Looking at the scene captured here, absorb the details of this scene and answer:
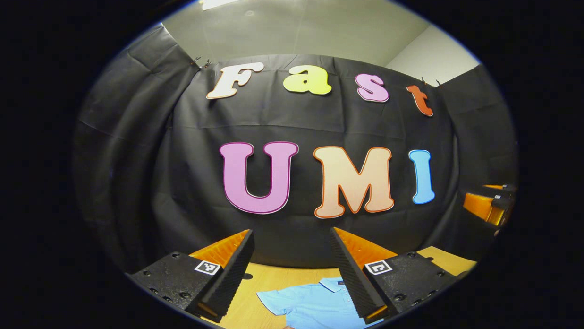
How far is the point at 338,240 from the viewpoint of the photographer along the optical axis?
11.7cm

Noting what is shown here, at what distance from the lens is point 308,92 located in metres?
0.651

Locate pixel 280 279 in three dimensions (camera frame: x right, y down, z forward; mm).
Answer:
(-48, 514, 430)

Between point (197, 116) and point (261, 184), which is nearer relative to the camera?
point (261, 184)

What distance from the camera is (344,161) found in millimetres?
526

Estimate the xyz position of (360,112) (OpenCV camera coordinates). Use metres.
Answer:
(0.321, -0.277, 0.613)

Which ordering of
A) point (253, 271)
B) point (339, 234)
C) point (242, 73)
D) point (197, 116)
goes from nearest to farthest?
point (339, 234)
point (253, 271)
point (197, 116)
point (242, 73)

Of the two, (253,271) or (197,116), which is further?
(197,116)

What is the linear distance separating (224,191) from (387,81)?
118.5 centimetres

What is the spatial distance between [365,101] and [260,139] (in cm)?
55.7

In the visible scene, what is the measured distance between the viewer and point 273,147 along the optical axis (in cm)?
53.0

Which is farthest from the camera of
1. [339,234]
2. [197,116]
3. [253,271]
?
[197,116]

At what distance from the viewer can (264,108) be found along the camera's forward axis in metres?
0.622

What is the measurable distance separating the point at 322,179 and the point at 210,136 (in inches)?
20.11

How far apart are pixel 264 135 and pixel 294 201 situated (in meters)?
0.303

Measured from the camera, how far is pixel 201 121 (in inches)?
24.44

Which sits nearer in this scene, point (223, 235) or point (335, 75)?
point (223, 235)

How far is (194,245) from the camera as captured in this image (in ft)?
1.647

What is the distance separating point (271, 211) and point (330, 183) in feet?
0.779

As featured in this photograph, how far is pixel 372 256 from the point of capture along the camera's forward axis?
0.264 ft

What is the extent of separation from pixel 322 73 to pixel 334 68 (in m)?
0.114

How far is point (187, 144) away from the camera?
580 mm

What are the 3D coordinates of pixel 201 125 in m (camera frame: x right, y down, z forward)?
(-0.436, -0.214, 0.613)
